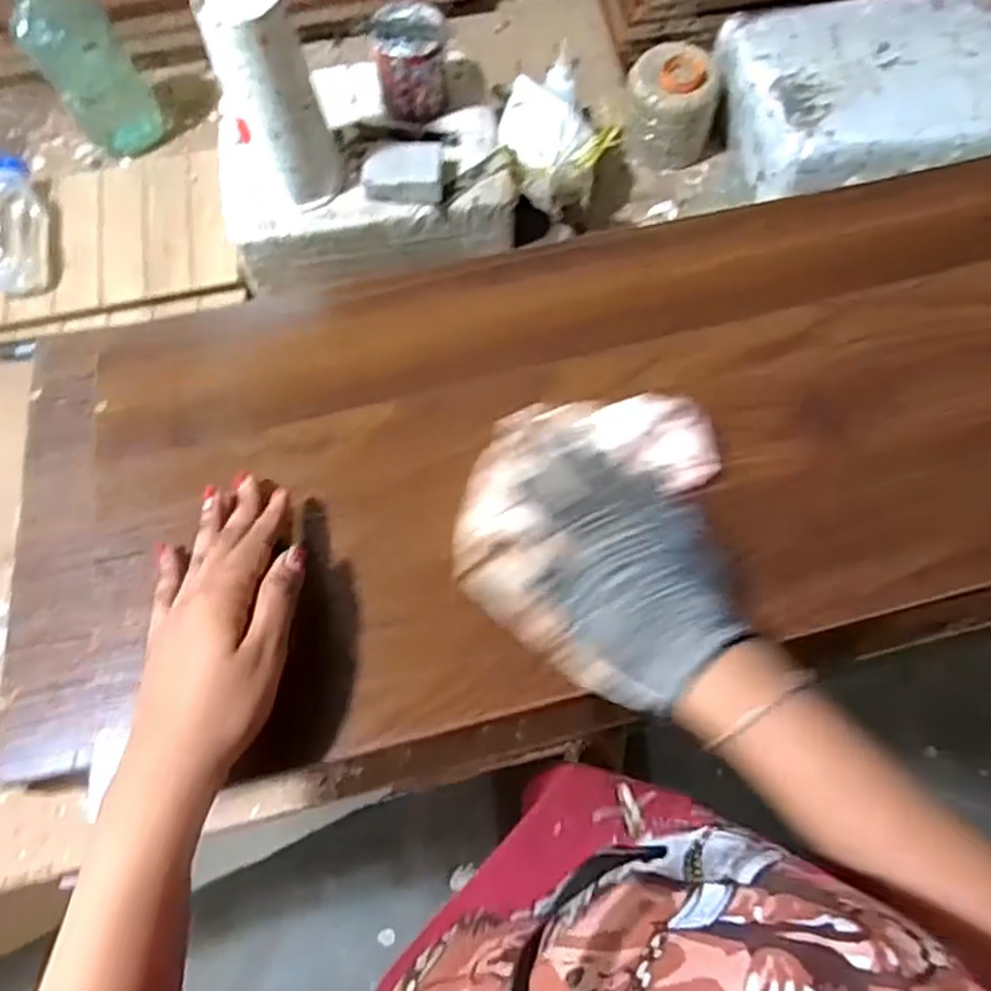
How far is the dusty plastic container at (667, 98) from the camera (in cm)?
78.3
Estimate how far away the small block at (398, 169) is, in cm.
67.2
